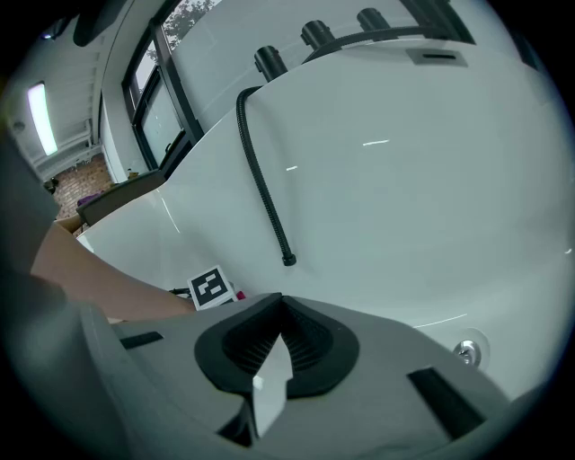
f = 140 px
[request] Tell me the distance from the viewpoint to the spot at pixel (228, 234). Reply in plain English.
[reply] Seen from the camera, the spot at pixel (228, 234) lies at a depth of 11.5 inches.
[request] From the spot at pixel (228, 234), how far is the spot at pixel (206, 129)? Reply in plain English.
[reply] Straight-line distance, the spot at pixel (228, 234) to the spot at pixel (206, 129): 37.5 inches.
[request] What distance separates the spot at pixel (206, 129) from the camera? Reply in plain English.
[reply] The range from the camera to the spot at pixel (206, 129) is 30.0 inches.
